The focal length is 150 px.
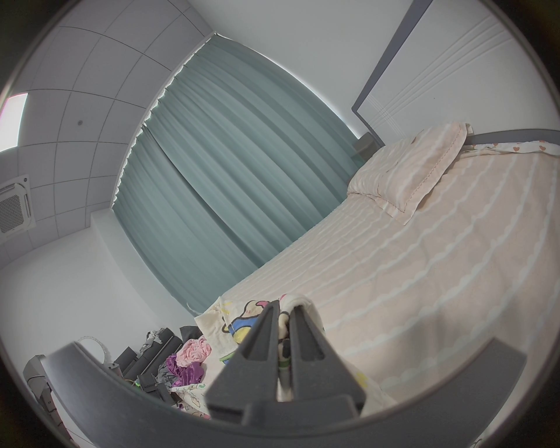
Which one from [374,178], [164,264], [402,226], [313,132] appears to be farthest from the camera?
[164,264]

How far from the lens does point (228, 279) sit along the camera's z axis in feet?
5.69

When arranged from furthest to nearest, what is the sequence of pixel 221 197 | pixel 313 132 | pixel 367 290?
pixel 221 197
pixel 313 132
pixel 367 290

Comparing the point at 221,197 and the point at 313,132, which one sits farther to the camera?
the point at 221,197

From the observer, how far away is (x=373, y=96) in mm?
560

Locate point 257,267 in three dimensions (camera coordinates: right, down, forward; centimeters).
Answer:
(-23.9, 46.4, 160.1)

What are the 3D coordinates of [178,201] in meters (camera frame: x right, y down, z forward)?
(-1.192, -0.264, 1.577)

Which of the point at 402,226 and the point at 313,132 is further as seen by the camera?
the point at 313,132

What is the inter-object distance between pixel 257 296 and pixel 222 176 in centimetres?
116.9

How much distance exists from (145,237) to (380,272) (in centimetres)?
279.4

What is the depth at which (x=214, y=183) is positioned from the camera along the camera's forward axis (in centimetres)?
144.4

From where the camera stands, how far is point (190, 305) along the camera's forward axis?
2069mm

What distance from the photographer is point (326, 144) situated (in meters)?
1.22

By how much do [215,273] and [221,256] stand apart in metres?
0.29

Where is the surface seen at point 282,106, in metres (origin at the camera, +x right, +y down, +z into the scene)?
(0.031, -1.077, 1.166)

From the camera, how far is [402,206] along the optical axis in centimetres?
36.9

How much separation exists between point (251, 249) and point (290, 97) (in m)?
1.54

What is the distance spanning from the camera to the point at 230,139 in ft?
4.28

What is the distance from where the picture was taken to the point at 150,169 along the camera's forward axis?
1535 millimetres

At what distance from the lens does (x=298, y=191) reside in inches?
52.99

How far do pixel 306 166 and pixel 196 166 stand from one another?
44.83 inches

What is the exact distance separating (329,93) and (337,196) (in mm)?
872

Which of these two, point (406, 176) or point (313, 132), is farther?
point (313, 132)
